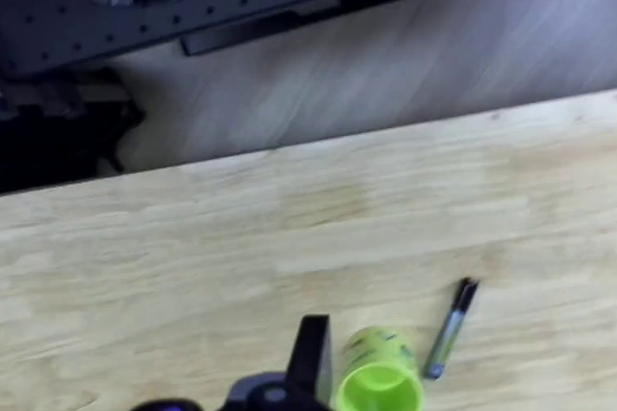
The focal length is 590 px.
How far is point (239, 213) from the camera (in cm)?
63.5
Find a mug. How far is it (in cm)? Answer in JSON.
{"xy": [380, 395], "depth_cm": 67.9}
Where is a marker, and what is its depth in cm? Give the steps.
Pixel: (449, 330)
Opposite edges: (429, 379), (471, 278)
Apparent span = sqrt((471 - 429)**2 + (379 - 278)**2) = 109 px
Actual span ~ 12.8 cm
Depth = focal length * actual span / apparent span = 590 * 12.8 / 109 = 69.3 cm
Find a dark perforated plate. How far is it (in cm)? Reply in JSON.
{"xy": [48, 22], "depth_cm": 49.8}
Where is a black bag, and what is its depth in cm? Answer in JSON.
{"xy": [8, 138], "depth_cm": 92.0}
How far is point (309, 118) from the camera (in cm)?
130.3
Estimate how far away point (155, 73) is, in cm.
126.9
